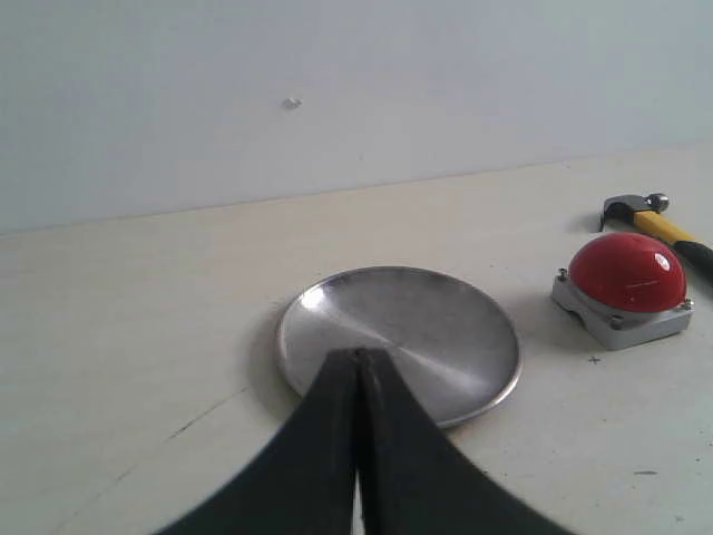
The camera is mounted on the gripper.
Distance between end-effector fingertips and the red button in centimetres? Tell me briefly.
37.3 cm from the fingertips.
